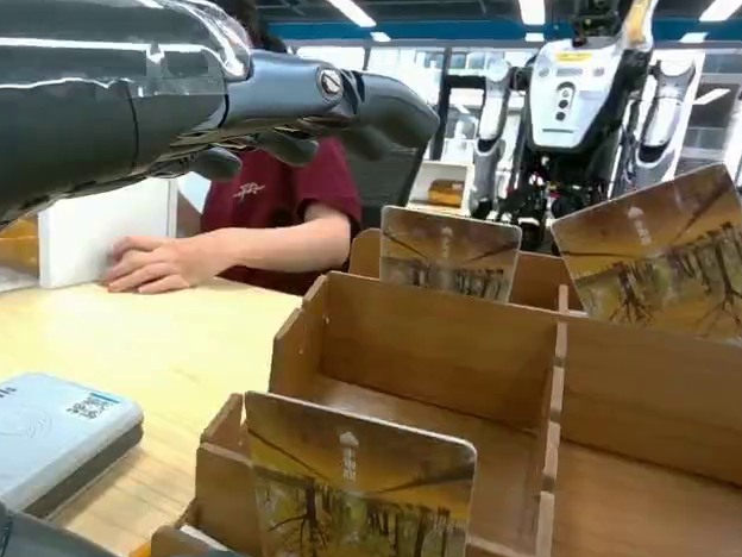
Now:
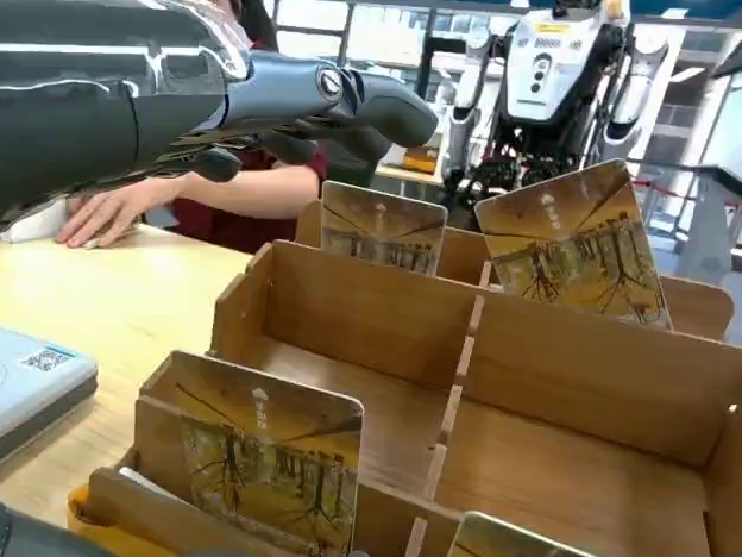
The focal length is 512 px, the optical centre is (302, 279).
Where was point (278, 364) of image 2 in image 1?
[341, 405]
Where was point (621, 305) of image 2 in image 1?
[729, 326]
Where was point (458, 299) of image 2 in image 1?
[536, 326]
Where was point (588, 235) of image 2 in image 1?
[685, 249]
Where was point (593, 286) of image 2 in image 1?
[694, 306]
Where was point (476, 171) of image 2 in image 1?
[504, 203]
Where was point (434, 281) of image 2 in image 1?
[508, 308]
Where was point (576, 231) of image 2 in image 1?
[670, 246]
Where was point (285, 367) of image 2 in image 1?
[348, 408]
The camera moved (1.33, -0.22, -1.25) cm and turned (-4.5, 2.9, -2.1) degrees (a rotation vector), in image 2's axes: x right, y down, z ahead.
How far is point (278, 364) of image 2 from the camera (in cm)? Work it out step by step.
Match in image 1: (341, 405)
Lens distortion: small
With the camera's turn undone = (341, 405) rotated by (4.5, -2.9, 2.1) degrees = (311, 364)
Shift in x = 311 - 278 = 33 px
Pixels from centre = 311 - 302 = 9 px
Depth = (focal length × move right - pixels from centre × move ahead) / shift = (512 × 1.33 - 9 × (-1.25)) / 33 = (680.96 - (-11.25)) / 33 = 692.21 / 33 = 21.0 cm
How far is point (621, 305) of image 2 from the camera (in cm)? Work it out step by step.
Match in image 1: (729, 326)
Lens distortion: too large to triangulate
Depth by eye ≈ 17.9 cm
